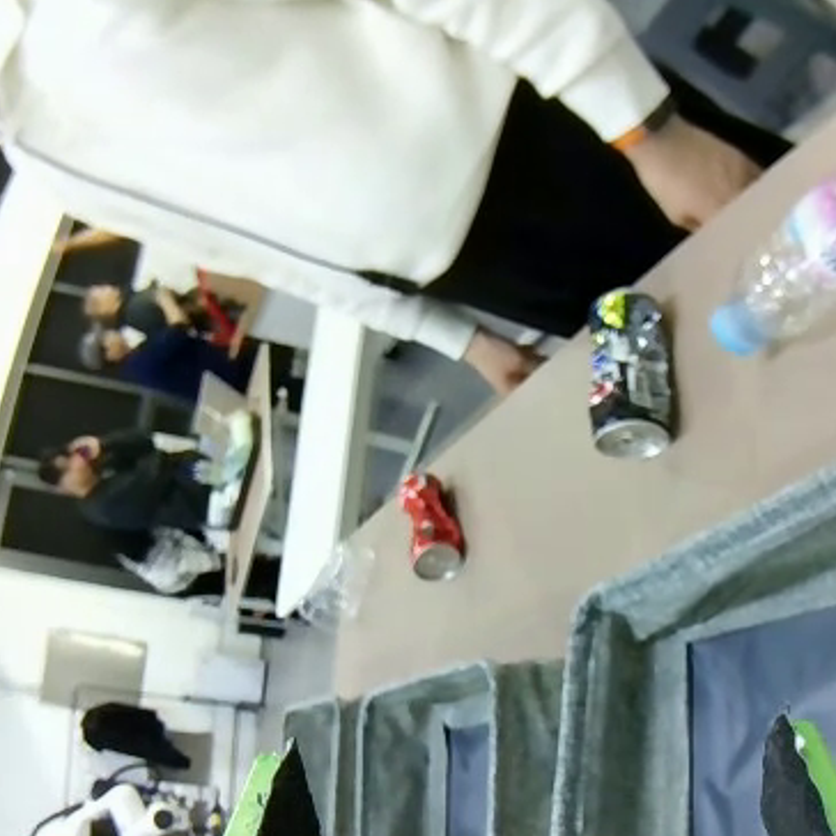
quick check: the dark can at (630, 338) or the red can at (426, 504) closer to cam?
Answer:
Pretty sure it's the dark can.
Edge to edge, how wide is the dark can at (630, 338)?
Answer:
5.2 cm or so.
Give me a length estimate for the dark can at (630, 338).
Answer:
About 11.9 cm, I think.
